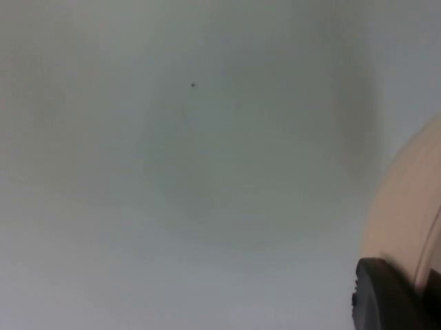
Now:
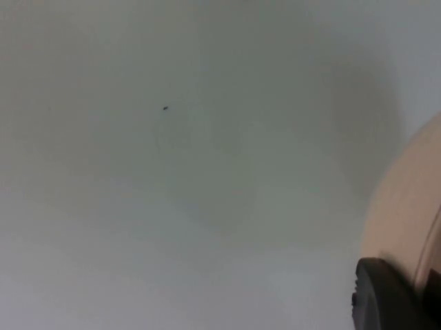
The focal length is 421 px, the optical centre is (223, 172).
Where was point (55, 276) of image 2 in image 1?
[90, 231]
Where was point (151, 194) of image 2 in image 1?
[179, 161]
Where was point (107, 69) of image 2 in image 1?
[144, 44]
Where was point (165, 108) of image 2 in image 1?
[192, 84]
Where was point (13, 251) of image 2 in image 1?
[53, 206]
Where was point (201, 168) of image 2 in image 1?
[225, 139]
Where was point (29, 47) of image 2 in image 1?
[75, 22]
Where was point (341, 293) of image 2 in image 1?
[350, 262]
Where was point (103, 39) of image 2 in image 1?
[141, 17]
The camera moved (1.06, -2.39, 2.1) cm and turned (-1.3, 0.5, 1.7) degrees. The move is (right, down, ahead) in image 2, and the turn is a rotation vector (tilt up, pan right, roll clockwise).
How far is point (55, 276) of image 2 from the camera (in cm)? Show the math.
Match in image 1: (90, 231)
Lens distortion: small
Without the rotation = (90, 231) rotated by (1.3, -0.5, -1.7) degrees = (88, 225)
Disparity in y = 225 - 276 = -51 px
Pixels from centre = 225 - 172 = 53 px
Depth = (focal length × move down - pixels from centre × move ahead) / disparity = (421 × (-2.39) - 53 × 2.1) / (-51) = (-1006.19 - 111.3) / (-51) = -1117.49 / (-51) = 21.9 cm
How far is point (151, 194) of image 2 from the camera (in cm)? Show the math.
Match in image 1: (179, 161)
Lens distortion: small
Without the rotation = (179, 161) rotated by (1.3, -0.5, -1.7) degrees = (175, 153)
Disparity in y = 153 - 194 = -41 px
Pixels from centre = 153 - 172 = -19 px
Depth = (focal length × move down - pixels from centre × move ahead) / disparity = (421 × (-2.39) - (-19) × 2.1) / (-41) = (-1006.19 - (-39.9)) / (-41) = -966.29 / (-41) = 23.6 cm
